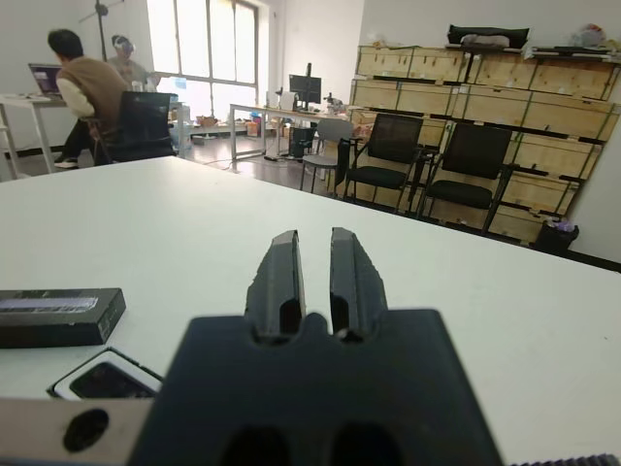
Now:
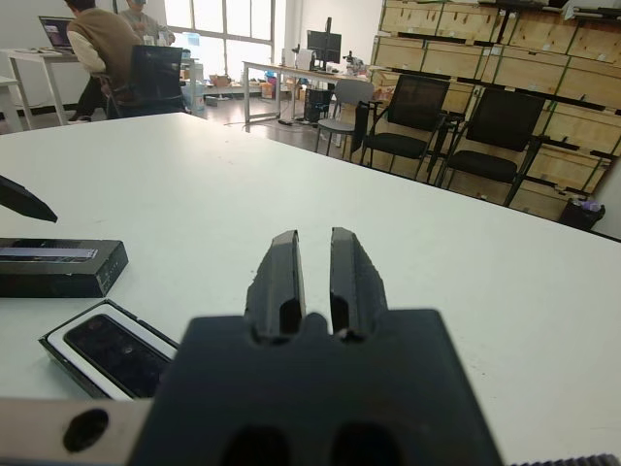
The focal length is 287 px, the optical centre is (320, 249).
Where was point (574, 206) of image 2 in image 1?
[549, 227]
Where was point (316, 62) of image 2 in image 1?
[299, 103]
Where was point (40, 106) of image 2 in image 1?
[26, 148]
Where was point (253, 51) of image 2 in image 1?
[238, 94]
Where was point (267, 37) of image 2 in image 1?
[251, 81]
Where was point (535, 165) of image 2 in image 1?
[508, 191]
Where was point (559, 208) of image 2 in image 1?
[535, 230]
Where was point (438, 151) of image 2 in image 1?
[417, 182]
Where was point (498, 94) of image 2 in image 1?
[468, 128]
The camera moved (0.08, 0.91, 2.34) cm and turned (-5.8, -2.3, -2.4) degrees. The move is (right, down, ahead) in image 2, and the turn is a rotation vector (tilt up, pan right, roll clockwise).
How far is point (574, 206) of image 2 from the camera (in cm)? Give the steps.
Match in image 1: (549, 227)
Lens distortion: small
Corrected for the turn = (549, 227) rotated by (5.8, 2.3, 2.4) degrees = (573, 207)
Parallax in x = 573 - 574 = -1 px, too small to triangulate
Estimated depth ≈ 199.8 cm
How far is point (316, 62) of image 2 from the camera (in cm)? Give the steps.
Match in image 1: (299, 103)
Lens distortion: small
Corrected for the turn = (299, 103) rotated by (5.8, 2.3, 2.4) degrees = (317, 64)
Parallax in y = 64 - 62 = 2 px, too small to triangulate
Estimated depth ≈ 361.1 cm
